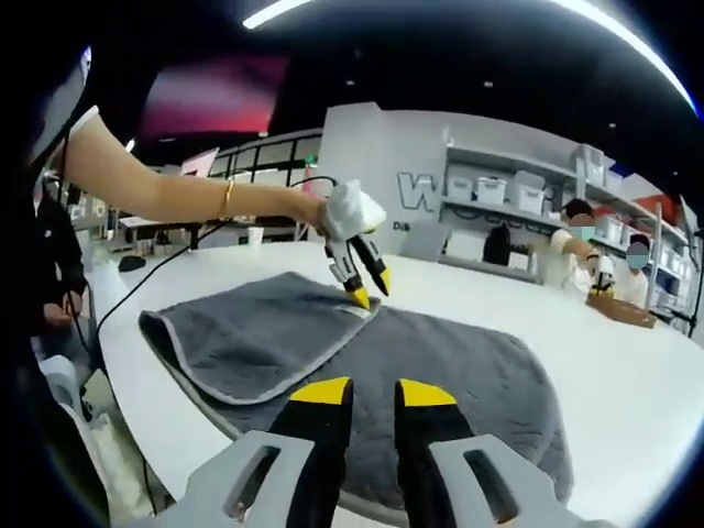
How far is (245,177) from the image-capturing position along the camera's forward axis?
4.025 meters

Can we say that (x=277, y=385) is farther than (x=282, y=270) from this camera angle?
No

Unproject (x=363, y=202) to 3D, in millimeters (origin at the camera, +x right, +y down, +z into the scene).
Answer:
(-3, -93, 291)

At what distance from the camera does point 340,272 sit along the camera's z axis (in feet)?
1.160

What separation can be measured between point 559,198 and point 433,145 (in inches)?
67.47

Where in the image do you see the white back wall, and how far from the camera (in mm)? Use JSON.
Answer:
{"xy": [421, 189], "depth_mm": 2620}

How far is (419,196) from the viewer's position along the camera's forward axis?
2641mm

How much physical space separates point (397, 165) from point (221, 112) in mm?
2433

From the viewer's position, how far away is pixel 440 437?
6.0 centimetres

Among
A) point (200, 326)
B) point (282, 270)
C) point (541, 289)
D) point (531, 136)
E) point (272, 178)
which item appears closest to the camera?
point (200, 326)

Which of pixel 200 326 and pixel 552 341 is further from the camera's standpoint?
pixel 552 341

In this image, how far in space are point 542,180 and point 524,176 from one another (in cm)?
21.7

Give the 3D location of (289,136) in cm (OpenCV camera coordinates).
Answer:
(-138.4, -252.3, 355.6)

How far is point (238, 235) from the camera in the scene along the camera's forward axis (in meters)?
2.186

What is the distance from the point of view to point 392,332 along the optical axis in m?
0.304

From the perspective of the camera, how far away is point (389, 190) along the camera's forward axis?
107.90 inches

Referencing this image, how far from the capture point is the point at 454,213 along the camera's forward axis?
8.291 ft

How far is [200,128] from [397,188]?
8.028 ft
